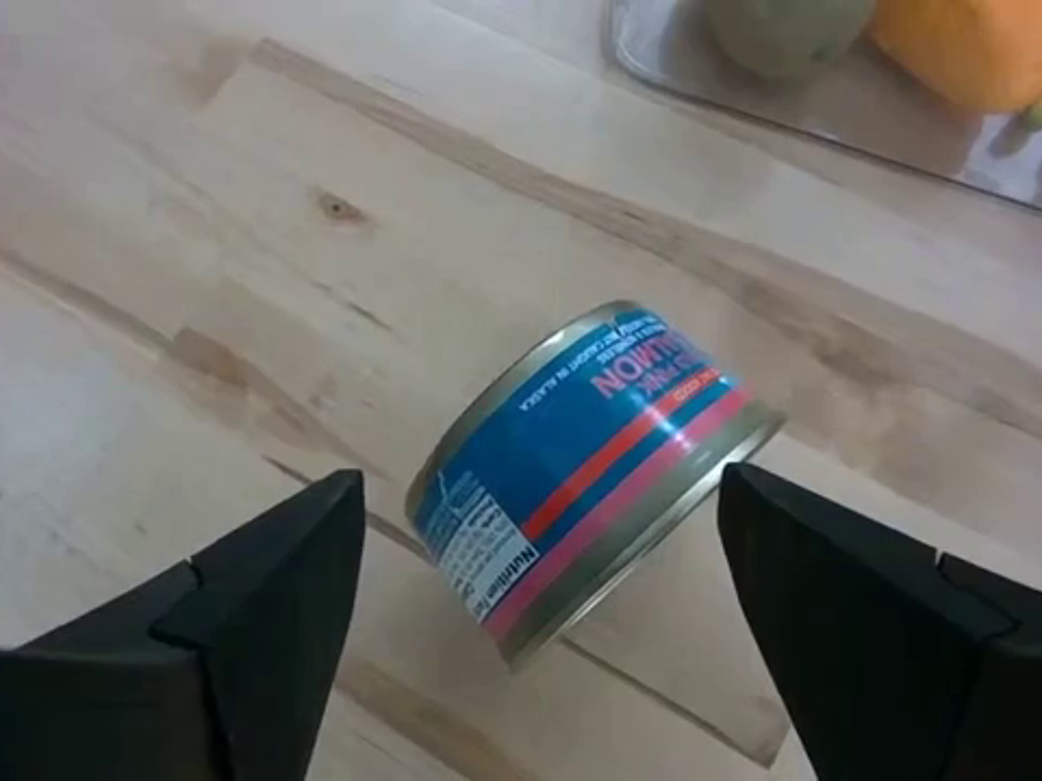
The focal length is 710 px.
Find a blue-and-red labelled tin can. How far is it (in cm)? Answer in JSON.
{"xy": [585, 454], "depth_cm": 13.3}
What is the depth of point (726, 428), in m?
0.135
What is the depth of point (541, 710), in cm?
19.5
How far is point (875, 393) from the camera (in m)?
0.217
